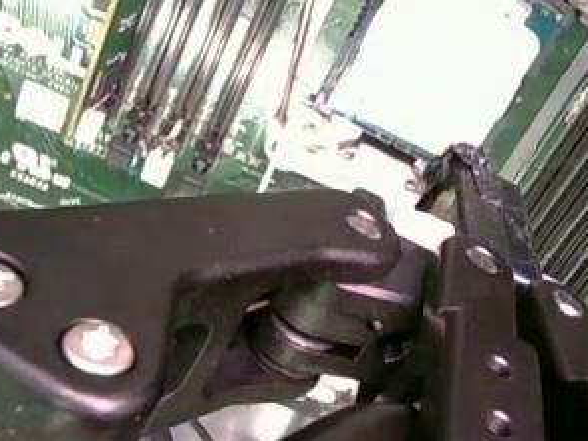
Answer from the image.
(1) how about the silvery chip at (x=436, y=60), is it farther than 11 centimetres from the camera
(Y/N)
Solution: Y
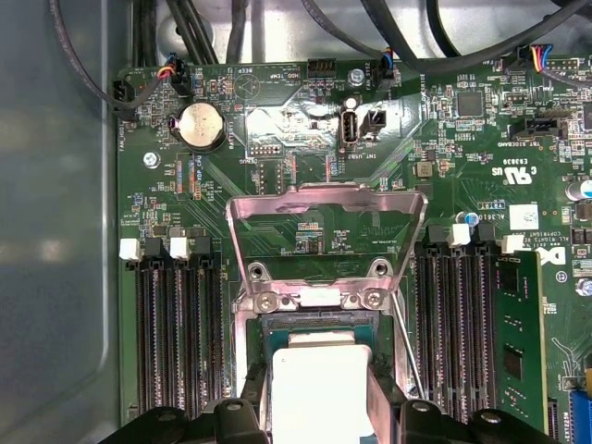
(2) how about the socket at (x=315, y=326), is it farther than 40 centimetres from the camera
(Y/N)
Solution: N
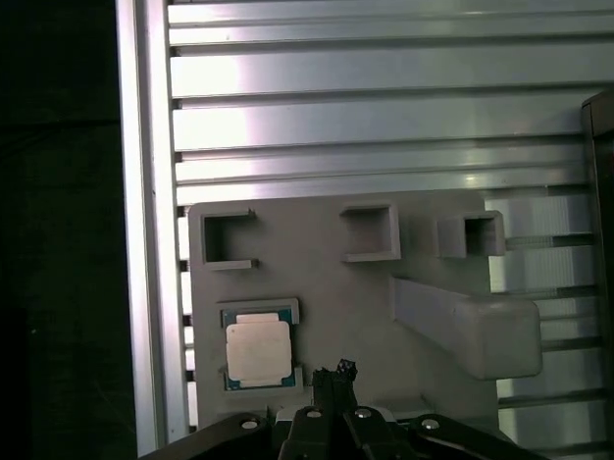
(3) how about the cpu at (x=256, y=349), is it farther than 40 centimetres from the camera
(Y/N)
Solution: N
